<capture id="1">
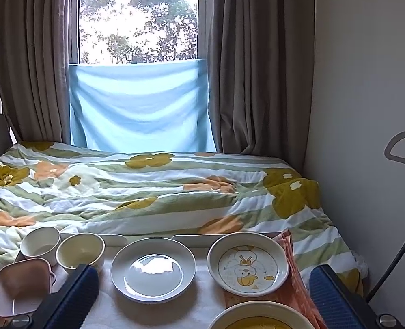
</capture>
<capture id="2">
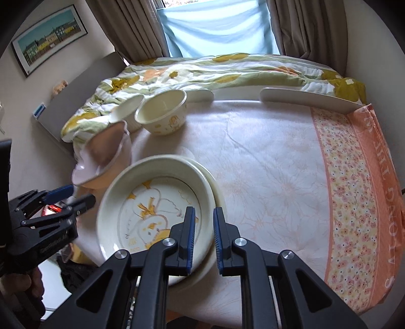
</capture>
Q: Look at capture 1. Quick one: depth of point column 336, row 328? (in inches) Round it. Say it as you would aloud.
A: three inches
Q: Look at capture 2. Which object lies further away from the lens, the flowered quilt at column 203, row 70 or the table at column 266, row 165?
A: the flowered quilt
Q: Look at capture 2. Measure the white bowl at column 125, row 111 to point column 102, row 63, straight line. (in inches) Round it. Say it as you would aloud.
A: forty-nine inches
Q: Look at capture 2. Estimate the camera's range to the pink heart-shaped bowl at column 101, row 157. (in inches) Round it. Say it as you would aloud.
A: thirteen inches
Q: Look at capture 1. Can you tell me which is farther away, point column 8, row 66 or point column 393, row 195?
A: point column 8, row 66
